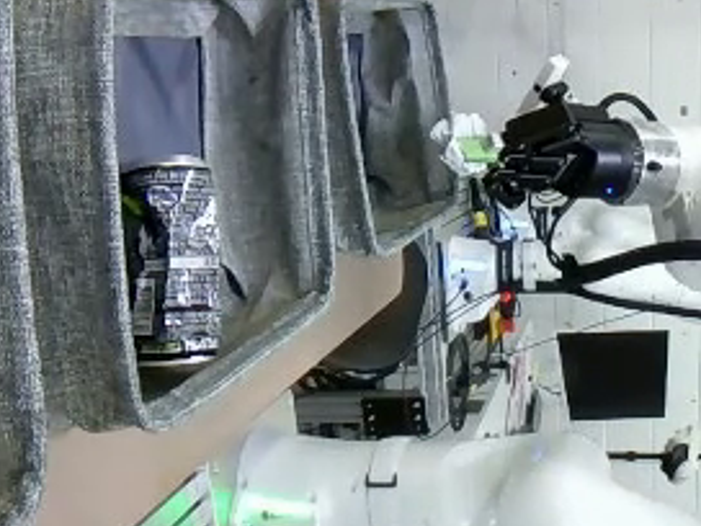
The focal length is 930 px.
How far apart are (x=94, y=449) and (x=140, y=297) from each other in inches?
3.43

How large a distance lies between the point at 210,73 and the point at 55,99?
259 mm

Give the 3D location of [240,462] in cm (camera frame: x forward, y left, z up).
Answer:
(97.3, 11.9, -20.7)

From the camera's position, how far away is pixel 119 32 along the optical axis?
0.52 metres

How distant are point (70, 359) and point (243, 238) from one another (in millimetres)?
264

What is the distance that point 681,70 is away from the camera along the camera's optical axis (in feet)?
11.22

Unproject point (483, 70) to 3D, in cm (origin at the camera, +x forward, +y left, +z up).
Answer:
(367.1, -50.8, 77.3)

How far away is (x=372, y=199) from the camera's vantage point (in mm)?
971

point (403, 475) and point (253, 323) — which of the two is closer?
point (253, 323)

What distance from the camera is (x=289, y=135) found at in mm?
640

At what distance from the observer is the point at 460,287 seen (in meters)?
2.05

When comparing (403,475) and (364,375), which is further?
(364,375)

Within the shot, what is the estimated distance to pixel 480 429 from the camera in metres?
2.26

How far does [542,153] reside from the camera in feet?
2.65

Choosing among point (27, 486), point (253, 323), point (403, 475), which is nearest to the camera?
point (27, 486)

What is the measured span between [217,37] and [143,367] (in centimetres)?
24.1

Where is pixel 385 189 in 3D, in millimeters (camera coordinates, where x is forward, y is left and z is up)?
(989, -35, 78)

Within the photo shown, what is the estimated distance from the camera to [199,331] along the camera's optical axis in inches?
20.34

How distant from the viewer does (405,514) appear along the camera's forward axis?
0.92 metres

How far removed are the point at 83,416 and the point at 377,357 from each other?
1.27 meters

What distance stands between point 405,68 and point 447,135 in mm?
166

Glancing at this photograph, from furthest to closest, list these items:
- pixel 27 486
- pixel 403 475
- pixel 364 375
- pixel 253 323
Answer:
pixel 364 375, pixel 403 475, pixel 253 323, pixel 27 486
